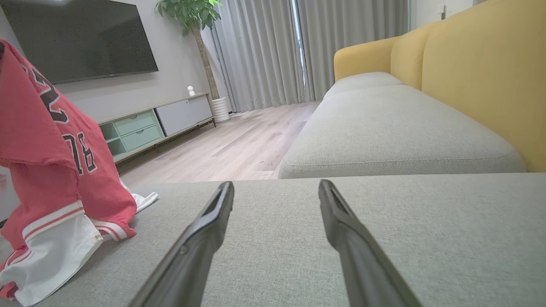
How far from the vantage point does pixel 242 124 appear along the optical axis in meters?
2.90

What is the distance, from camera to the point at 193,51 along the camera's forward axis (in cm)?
315.3

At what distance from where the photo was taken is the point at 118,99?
86.08 inches

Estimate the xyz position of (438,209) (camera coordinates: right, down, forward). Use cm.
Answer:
(19.9, 4.6, 24.9)

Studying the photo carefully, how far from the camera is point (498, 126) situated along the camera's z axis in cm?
52.8

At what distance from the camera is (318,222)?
26.3cm

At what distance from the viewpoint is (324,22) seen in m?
2.96

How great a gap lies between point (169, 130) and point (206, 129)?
743 millimetres

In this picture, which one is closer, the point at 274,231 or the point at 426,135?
the point at 274,231

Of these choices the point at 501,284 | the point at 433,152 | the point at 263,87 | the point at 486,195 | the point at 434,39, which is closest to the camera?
the point at 501,284

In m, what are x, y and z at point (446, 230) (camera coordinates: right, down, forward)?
(0.182, 0.063, 0.216)

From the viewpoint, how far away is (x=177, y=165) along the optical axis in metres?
1.85

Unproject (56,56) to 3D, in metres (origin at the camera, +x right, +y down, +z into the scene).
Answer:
(-1.786, -0.948, 1.628)

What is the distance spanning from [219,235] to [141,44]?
3030 millimetres

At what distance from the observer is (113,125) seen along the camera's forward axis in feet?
5.92

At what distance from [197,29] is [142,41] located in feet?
3.00

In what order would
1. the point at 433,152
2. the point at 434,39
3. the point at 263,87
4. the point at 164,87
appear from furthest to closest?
the point at 263,87, the point at 164,87, the point at 434,39, the point at 433,152

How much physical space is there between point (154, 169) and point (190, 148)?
47.7 centimetres

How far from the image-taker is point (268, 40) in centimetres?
330.4

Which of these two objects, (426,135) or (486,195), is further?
(426,135)

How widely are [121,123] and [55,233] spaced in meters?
2.02

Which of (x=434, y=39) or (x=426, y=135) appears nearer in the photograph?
(x=426, y=135)

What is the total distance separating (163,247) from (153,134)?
7.300ft
